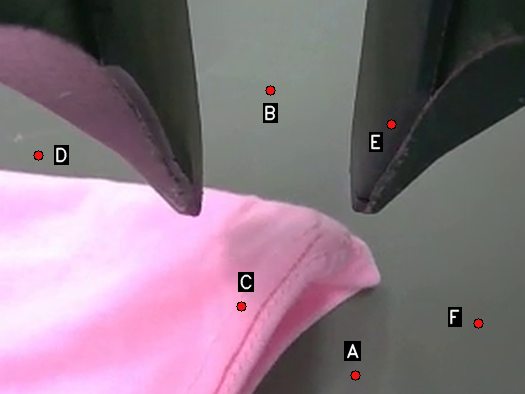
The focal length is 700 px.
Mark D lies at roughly 214 mm from the camera.
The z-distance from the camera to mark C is 170 mm.
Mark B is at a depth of 207 mm.
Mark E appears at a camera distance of 100 mm.
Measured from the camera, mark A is 162 mm away.
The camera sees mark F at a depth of 162 mm.
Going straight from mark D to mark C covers 85 mm.
